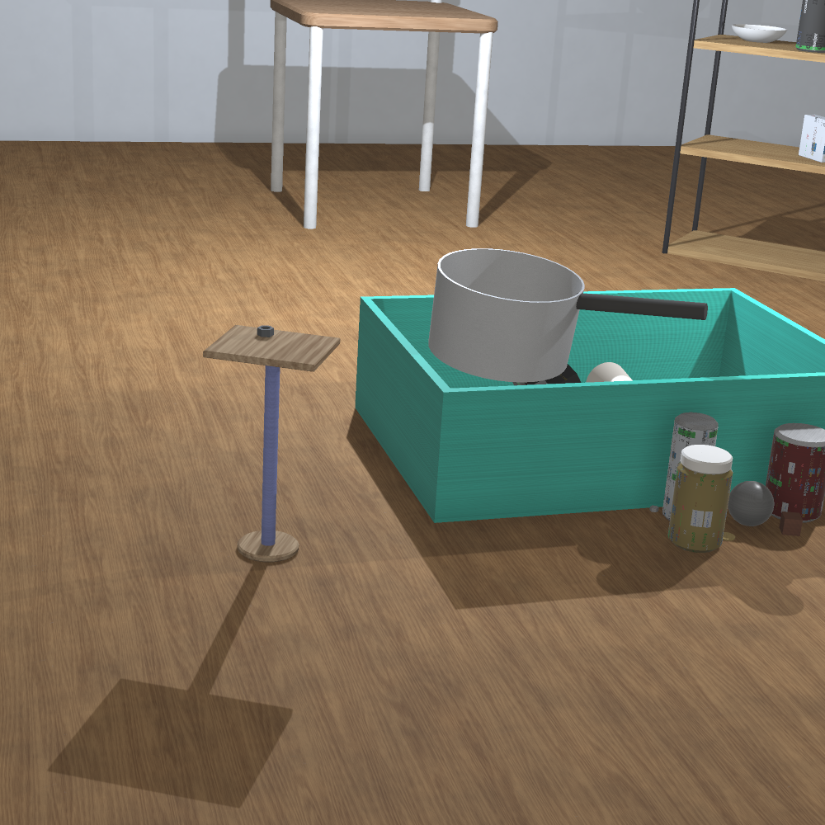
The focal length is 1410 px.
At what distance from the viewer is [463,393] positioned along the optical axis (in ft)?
5.458

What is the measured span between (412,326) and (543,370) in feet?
0.838

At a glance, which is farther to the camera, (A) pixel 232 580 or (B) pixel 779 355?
(B) pixel 779 355

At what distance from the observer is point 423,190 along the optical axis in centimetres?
354.8

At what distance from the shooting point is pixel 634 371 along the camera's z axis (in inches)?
85.44

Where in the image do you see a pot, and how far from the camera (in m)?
(520, 326), 1.819 m

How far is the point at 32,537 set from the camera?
1615 millimetres

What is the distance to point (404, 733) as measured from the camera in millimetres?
1289

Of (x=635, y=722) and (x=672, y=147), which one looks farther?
(x=672, y=147)

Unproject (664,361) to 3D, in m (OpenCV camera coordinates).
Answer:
(0.391, -0.079, 2.179)

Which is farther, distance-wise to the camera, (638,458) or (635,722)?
(638,458)

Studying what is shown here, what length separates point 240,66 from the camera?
3957 millimetres

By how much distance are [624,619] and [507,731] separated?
26.5cm

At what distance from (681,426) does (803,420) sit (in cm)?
20.5

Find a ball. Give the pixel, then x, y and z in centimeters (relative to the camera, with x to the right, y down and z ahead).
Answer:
[751,503], at (41.7, 11.2, 173.0)

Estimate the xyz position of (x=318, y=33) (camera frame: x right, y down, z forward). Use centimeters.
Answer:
(-19.7, -79.7, 295.5)

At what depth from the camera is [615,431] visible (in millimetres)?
1742

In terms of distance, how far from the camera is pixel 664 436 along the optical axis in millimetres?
1765

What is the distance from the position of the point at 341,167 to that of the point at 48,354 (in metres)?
1.711
